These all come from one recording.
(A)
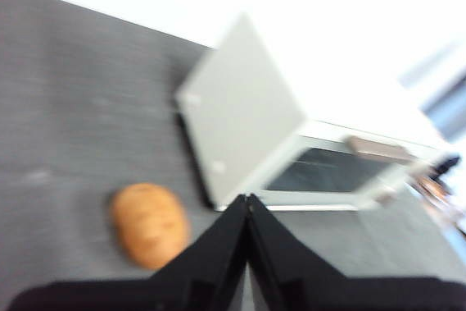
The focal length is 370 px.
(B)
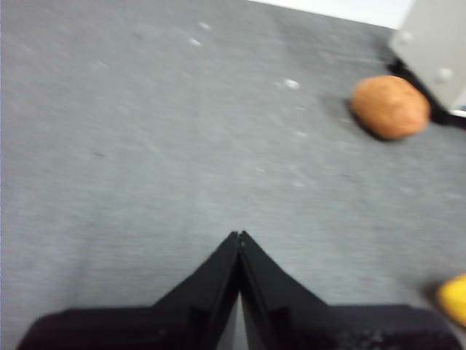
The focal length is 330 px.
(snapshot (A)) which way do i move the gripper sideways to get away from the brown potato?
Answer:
Right.
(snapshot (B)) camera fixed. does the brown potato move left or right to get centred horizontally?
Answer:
Left.
